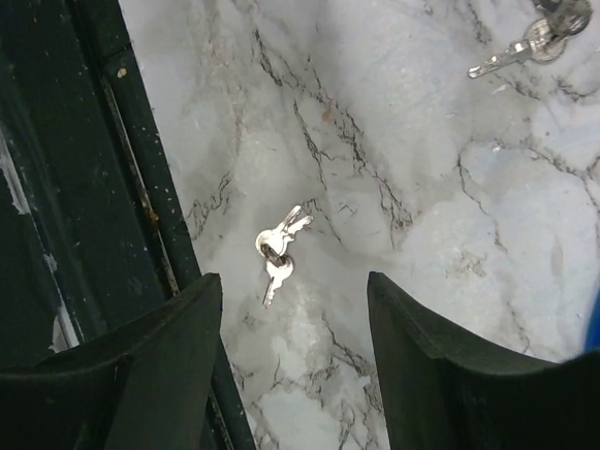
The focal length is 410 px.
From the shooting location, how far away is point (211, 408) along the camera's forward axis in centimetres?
24.1

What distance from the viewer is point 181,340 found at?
100 mm

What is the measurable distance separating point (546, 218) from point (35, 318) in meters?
0.29

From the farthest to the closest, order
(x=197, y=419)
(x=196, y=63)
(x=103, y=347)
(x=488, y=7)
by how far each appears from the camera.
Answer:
(x=196, y=63)
(x=488, y=7)
(x=197, y=419)
(x=103, y=347)

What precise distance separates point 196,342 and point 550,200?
0.18 metres

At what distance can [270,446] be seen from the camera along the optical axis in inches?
9.28

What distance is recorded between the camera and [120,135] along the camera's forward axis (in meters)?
0.23

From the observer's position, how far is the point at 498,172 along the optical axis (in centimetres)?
19.7

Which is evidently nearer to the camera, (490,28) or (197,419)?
(197,419)

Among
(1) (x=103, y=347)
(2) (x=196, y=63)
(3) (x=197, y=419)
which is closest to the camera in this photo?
(1) (x=103, y=347)

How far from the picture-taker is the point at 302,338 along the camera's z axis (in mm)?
224

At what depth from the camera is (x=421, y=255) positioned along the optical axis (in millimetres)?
208

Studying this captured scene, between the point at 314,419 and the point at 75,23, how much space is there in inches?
10.15

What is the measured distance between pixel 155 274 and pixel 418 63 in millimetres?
181

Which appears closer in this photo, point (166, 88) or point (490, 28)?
point (490, 28)

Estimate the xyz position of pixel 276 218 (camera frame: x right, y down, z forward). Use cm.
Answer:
(-1.3, -0.4, 21.7)

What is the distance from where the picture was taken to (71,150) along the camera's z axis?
23.1 centimetres

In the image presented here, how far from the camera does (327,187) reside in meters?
0.21

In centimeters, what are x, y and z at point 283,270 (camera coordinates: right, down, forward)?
(-0.9, 2.5, 22.0)

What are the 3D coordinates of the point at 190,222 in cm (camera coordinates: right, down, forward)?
(-6.0, -0.1, 22.5)

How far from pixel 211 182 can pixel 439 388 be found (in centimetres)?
17.7

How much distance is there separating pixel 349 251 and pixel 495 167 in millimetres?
83

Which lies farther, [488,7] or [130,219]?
[130,219]
